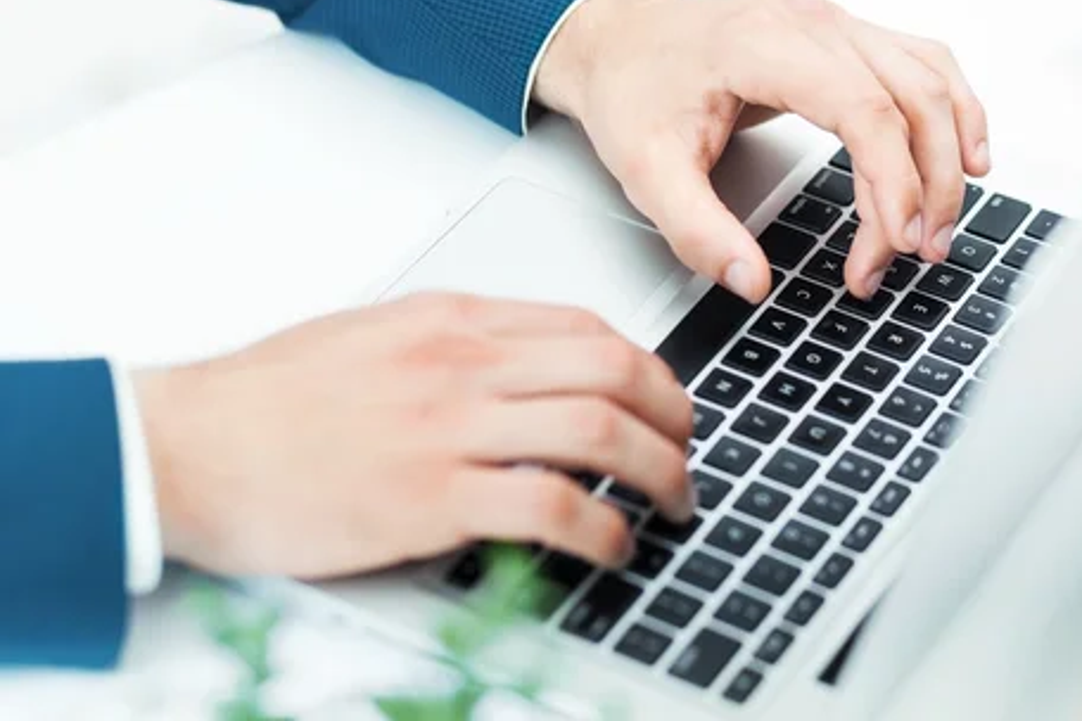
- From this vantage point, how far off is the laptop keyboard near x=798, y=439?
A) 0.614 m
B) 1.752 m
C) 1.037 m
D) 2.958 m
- C) 1.037 m
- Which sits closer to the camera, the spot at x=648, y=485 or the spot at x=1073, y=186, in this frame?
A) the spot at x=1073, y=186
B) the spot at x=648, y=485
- B) the spot at x=648, y=485
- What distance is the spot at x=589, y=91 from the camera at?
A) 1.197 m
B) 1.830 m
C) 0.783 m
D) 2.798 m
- A) 1.197 m
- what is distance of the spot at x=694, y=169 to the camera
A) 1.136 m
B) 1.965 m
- A) 1.136 m
